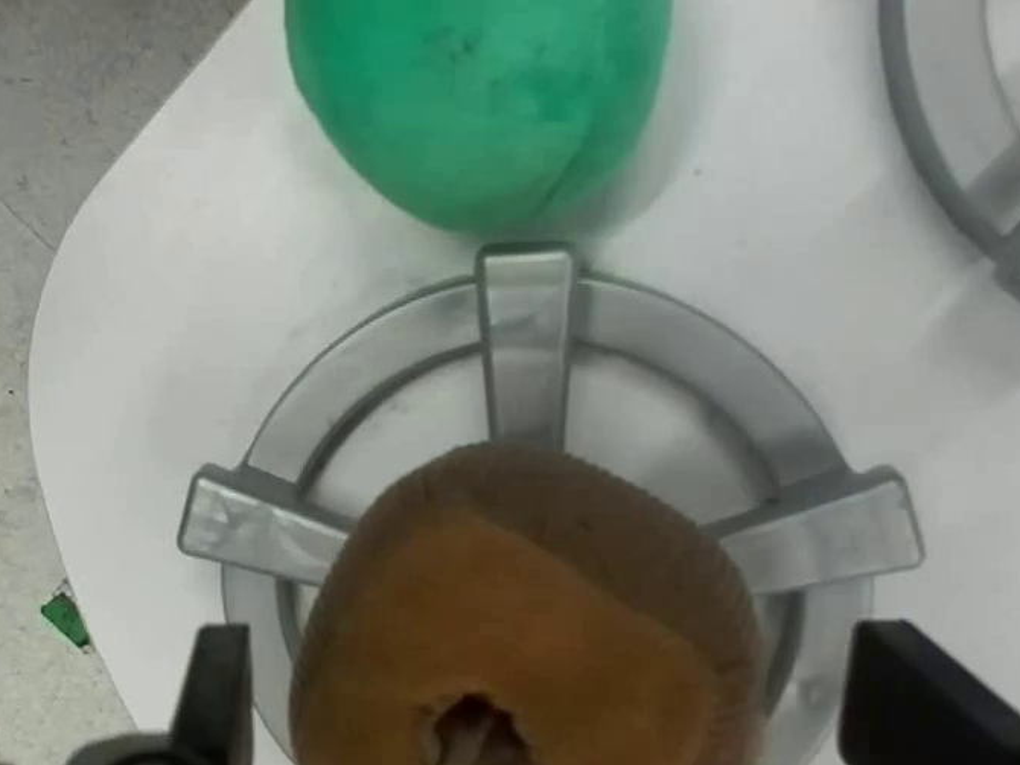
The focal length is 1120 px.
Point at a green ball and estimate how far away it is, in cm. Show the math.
Position in the image: (483, 95)
Opposite edges: (317, 116), (647, 116)
Size in pixels = 647 - 317 = 330 px
Real size ≈ 5.2 cm
Distance = focal length · real size / size in pixels = 1120 · 5.2 / 330 = 17.6 cm
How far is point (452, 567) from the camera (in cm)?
16.4
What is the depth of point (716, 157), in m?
0.209
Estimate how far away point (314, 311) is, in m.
0.231
